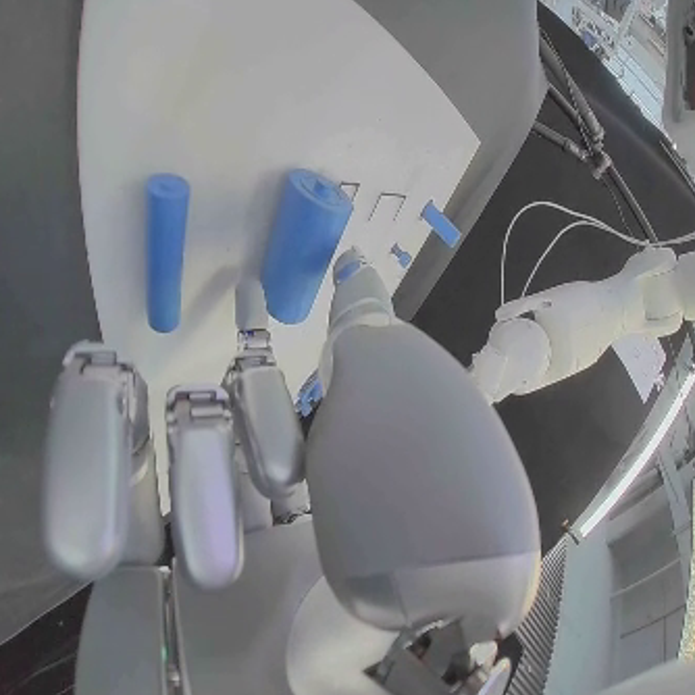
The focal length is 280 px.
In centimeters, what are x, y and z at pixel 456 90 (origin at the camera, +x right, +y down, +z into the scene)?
(9.2, -16.5, 18.3)

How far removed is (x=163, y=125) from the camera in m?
0.064

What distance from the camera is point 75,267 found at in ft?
0.215

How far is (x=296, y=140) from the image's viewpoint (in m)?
0.109

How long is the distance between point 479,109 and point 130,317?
1.095 feet

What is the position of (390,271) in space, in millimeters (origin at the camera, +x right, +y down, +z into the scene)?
(50, -70, 321)

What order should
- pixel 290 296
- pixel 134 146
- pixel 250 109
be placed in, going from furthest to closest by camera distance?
pixel 290 296, pixel 250 109, pixel 134 146

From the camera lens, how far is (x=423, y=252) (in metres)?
0.441

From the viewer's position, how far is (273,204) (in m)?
0.124

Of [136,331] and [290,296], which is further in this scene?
[290,296]

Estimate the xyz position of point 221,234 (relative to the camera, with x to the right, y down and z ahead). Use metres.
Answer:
(-0.054, -0.040, 0.111)

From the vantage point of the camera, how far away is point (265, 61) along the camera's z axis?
0.075 meters

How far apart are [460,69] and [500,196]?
0.597 metres

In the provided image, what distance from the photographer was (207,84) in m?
0.066

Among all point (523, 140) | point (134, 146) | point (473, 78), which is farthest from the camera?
point (523, 140)

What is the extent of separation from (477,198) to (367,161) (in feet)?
1.502

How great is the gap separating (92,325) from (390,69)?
0.561 feet

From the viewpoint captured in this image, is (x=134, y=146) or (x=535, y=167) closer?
(x=134, y=146)

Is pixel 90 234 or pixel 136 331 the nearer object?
pixel 90 234

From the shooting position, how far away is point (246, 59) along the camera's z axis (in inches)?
2.74

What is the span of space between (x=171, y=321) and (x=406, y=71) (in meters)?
0.161

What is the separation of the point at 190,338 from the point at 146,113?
0.097m

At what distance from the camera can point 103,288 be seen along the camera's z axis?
0.253ft
